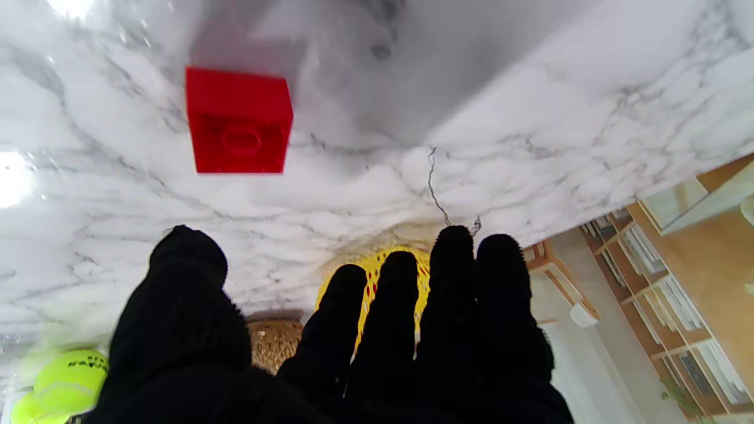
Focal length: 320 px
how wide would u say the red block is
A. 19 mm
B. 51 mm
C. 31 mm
C
